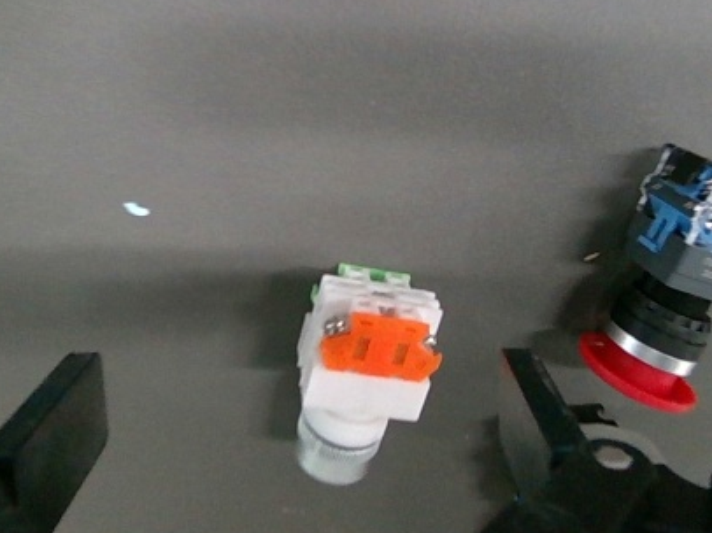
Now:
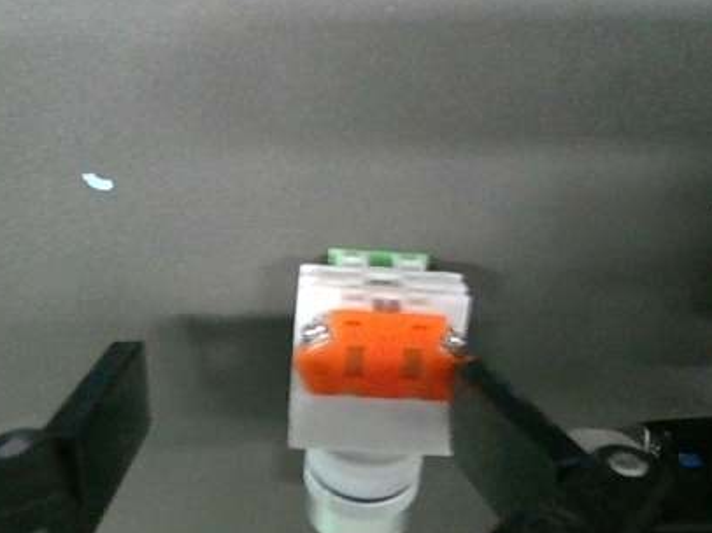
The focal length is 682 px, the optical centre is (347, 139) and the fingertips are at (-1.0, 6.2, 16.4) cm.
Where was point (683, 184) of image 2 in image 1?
[562, 238]
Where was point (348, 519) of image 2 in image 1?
[327, 461]
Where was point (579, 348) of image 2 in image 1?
[482, 342]
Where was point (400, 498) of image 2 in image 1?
[369, 450]
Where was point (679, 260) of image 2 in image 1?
[553, 290]
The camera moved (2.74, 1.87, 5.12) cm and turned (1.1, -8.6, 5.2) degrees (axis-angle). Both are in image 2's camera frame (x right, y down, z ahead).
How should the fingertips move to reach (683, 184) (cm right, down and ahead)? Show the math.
Same point in image 1: (562, 238)
Lens distortion: small
Without the rotation = (562, 238) rotated by (-1.1, 8.6, -5.2) degrees = (691, 232)
Shift in y = 232 - 184 = 48 px
Pixels from centre = 232 - 139 = 93 px
Depth = (focal length * move down - pixels from centre * move ahead) / shift = (682 * 1.87 - 93 * 5.12) / 48 = (1275.34 - 476.16) / 48 = 799.18 / 48 = 16.6 cm
Right of the camera = (x - centre x) * depth / focal length = (683 - 347) * 16.6 / 682 = 8.2 cm
Down from the camera = (y - centre y) * depth / focal length = (184 - 139) * 16.6 / 682 = 1.1 cm
From the fingertips = (right, down, depth) - fingertips = (8.2, 1.1, 16.6) - (-1.0, 6.2, 16.4) = (9.2, -5.1, 0.2) cm
Between the fingers? no
